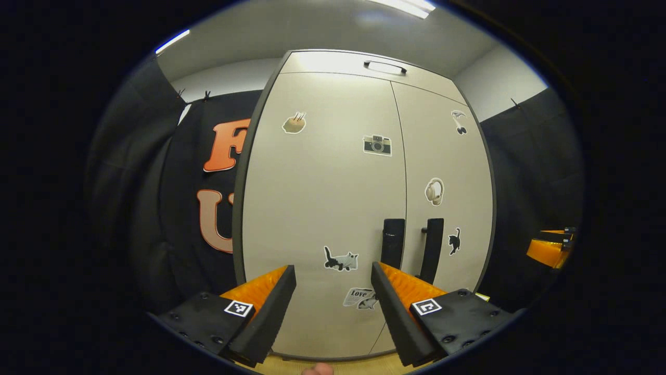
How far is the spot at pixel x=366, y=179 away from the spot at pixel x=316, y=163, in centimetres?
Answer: 8.6 cm
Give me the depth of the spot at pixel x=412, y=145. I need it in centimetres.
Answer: 27.0 cm
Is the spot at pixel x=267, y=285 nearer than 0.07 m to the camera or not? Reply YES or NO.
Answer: NO
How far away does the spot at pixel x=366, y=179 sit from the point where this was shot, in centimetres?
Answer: 26.0 cm
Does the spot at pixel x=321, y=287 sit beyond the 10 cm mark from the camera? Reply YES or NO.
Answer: YES
